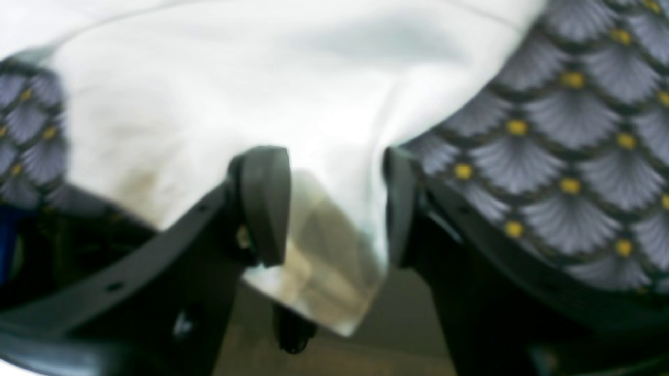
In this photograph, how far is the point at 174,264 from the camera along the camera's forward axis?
6.2cm

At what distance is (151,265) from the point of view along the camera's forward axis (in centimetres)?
6.0
